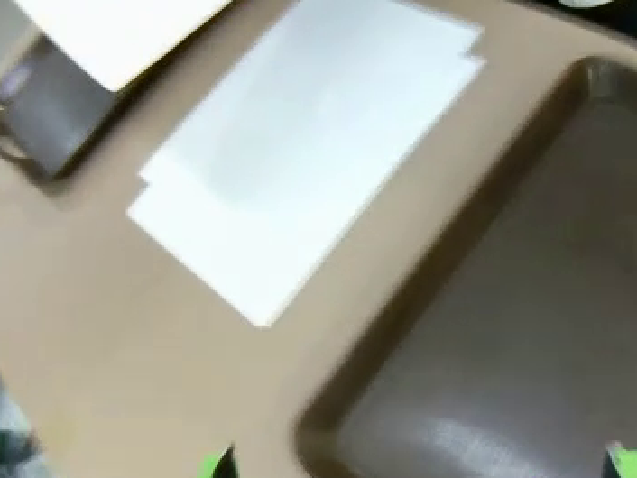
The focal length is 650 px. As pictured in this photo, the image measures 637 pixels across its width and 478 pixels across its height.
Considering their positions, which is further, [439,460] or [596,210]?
[596,210]

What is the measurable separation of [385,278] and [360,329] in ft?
0.14

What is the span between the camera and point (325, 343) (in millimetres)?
475

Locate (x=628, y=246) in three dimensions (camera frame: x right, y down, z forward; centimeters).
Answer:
(21.1, 0.4, 41.1)

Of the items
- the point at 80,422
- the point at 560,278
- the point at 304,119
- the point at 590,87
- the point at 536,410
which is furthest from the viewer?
the point at 304,119

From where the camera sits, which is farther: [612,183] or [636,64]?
[636,64]

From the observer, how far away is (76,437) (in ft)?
1.74

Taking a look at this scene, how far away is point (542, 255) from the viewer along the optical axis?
43.3 cm

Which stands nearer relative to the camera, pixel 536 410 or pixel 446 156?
pixel 536 410

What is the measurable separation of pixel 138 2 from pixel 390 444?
34.0cm

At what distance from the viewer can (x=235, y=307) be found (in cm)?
52.3

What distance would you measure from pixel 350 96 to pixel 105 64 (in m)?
0.26

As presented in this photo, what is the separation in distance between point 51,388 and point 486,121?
0.46 m

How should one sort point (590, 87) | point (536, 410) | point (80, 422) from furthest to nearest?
point (80, 422) > point (590, 87) > point (536, 410)

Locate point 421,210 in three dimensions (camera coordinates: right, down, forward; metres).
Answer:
(0.079, -0.022, 0.497)

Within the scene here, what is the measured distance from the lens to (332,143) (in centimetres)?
56.3

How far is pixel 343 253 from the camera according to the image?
50.6 centimetres

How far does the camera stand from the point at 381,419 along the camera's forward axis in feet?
1.40

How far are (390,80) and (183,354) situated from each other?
299mm

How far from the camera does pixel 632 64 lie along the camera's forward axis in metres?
0.46

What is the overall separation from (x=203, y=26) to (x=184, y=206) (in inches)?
9.93

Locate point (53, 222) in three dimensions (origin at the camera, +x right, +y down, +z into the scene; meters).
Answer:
(-0.290, -0.019, 0.672)

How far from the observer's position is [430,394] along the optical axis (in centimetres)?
41.9
